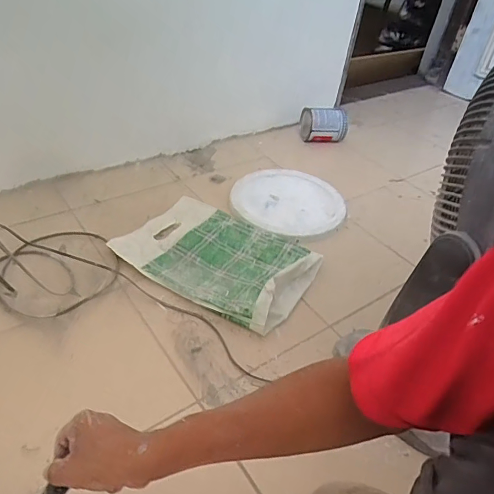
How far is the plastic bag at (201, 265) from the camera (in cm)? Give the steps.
Endpoints: (114, 238), (284, 321)
Physical size: about 41.5 cm
Size in the image = sqrt((284 - 114)^2 + (321 - 238)^2) = 189 px
Focal length: about 440 px
Depth = focal length * physical size / size in the image = 440 * 41.5 / 189 = 96.6 cm
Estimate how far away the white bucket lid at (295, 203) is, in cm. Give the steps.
Endpoints: (233, 184), (342, 221)
Physical size: about 30.6 cm
Size in the image = sqrt((342 - 233)^2 + (221 - 184)^2) = 115 px
Depth = focal length * physical size / size in the image = 440 * 30.6 / 115 = 117.1 cm
